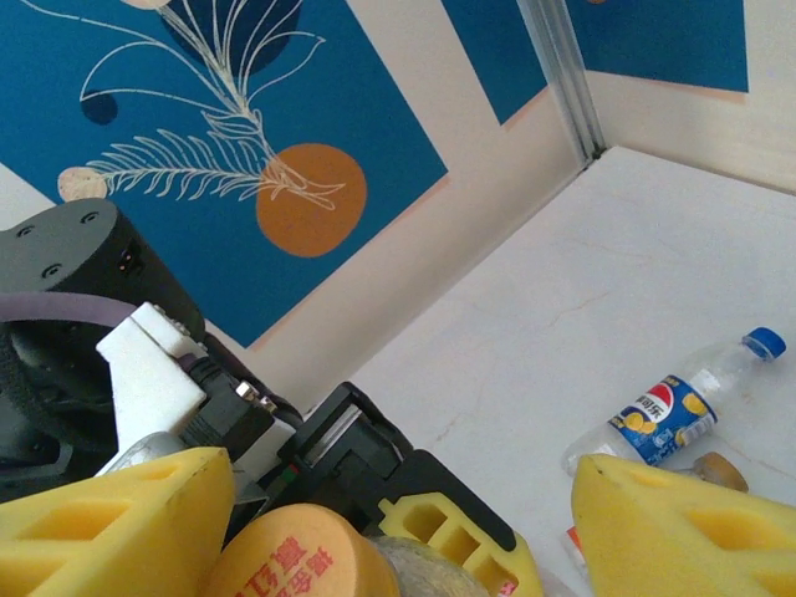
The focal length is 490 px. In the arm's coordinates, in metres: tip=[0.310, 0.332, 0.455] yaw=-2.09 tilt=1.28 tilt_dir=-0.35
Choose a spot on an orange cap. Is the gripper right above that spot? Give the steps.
Orange cap: pixel (291, 560)
Where the gripper would land: (511, 558)
Error right in the picture ≈ -0.010 m
Error up in the picture ≈ -0.018 m
Picture right, in the arm's axes = (cos(yaw), sin(yaw)) = (cos(-2.09), sin(-2.09)) = (-0.496, -0.868)
Picture up, in the arm's axes = (-sin(yaw), cos(yaw)) = (0.868, -0.496)
Move = error right × picture right + error up × picture up = -0.010 × (-0.496, -0.868) + (-0.018) × (0.868, -0.496) = (-0.011, 0.018) m
New position = tip + move = (0.310, 0.332) + (-0.011, 0.018) = (0.299, 0.350) m
Distance to move = √((-0.011)² + 0.018²) = 0.021 m
Lined up (within 0.02 m)? 0.021 ≥ 0.02, so no
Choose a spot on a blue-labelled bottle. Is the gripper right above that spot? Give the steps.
Blue-labelled bottle: pixel (666, 416)
Where the gripper would land: (511, 558)
Error right in the picture ≈ 0.063 m
Error up in the picture ≈ 0.192 m
Picture right, in the arm's axes = (cos(yaw), sin(yaw)) = (cos(-2.09), sin(-2.09)) = (-0.496, -0.868)
Picture up, in the arm's axes = (-sin(yaw), cos(yaw)) = (0.868, -0.496)
Move = error right × picture right + error up × picture up = 0.063 × (-0.496, -0.868) + 0.192 × (0.868, -0.496) = (0.135, -0.150) m
New position = tip + move = (0.310, 0.332) + (0.135, -0.150) = (0.445, 0.182) m
Distance to move = √(0.135² + (-0.150)²) = 0.202 m
Lined up (within 0.02 m)? 0.202 ≥ 0.02, so no
